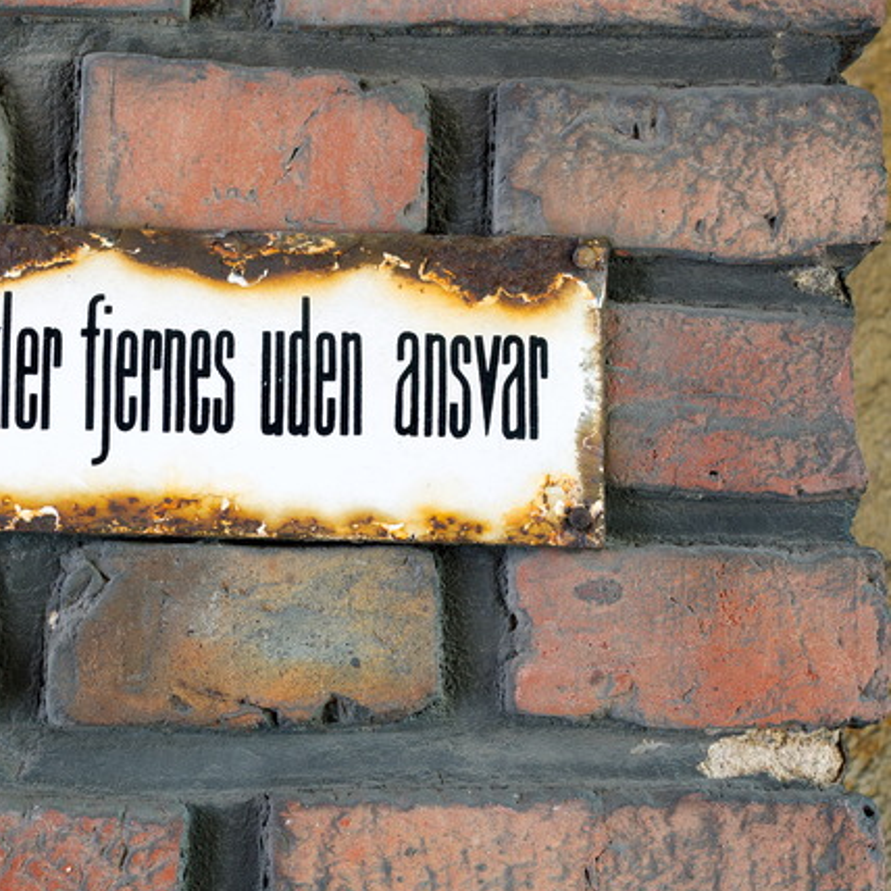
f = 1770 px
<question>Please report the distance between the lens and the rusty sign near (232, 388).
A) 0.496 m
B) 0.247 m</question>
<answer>A</answer>
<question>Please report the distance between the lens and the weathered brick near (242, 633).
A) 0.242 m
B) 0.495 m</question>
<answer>B</answer>
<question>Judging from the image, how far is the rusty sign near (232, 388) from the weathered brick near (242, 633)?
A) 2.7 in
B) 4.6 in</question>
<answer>A</answer>
